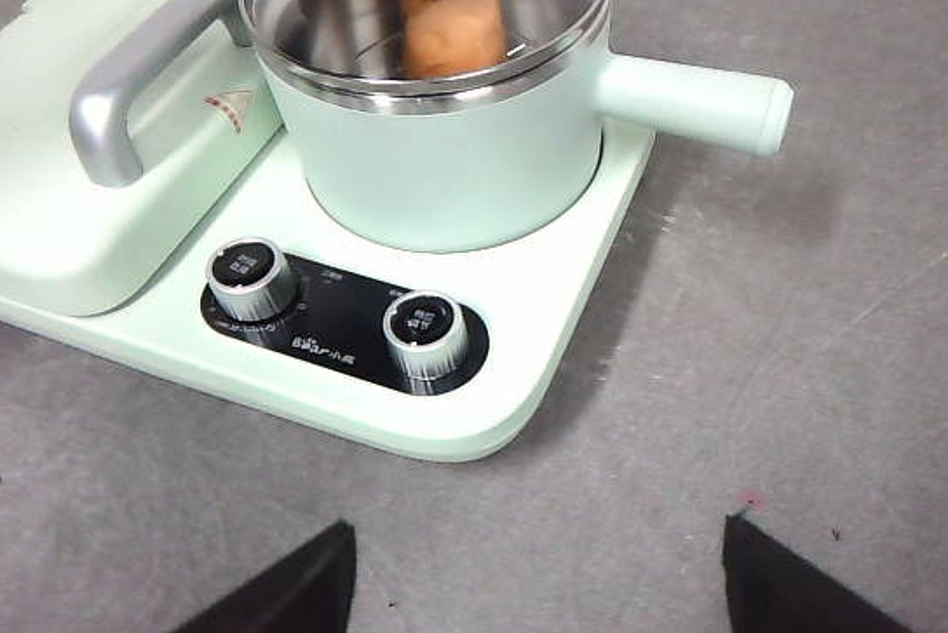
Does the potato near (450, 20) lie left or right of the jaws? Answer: left
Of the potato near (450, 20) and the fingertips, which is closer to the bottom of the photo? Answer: the fingertips
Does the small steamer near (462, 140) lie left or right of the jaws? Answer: left
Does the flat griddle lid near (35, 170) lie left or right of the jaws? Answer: left
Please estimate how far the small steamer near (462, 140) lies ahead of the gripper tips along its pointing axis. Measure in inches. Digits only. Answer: 8.7
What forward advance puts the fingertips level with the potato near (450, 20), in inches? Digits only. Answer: 10.2
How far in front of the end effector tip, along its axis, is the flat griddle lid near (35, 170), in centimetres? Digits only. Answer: 26.0
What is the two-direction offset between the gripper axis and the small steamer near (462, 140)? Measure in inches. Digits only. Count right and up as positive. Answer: [-1.2, 1.5]
